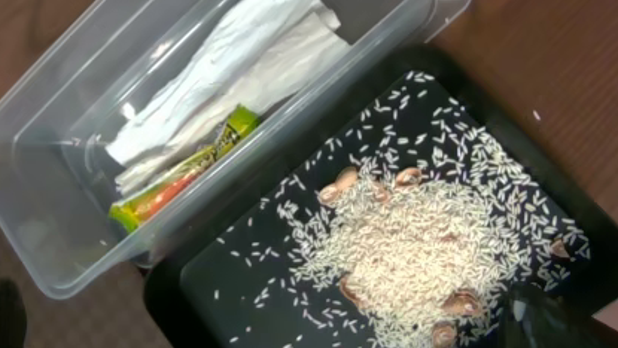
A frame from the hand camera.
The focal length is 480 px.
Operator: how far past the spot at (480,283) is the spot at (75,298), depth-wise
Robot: 65 millimetres
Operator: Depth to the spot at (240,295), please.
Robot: 369 millimetres
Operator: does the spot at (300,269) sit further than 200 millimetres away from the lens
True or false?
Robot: true
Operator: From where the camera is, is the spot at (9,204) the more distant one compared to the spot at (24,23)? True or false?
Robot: false
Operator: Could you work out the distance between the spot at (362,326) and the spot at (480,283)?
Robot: 84 millimetres
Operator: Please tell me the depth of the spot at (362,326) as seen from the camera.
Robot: 352 millimetres
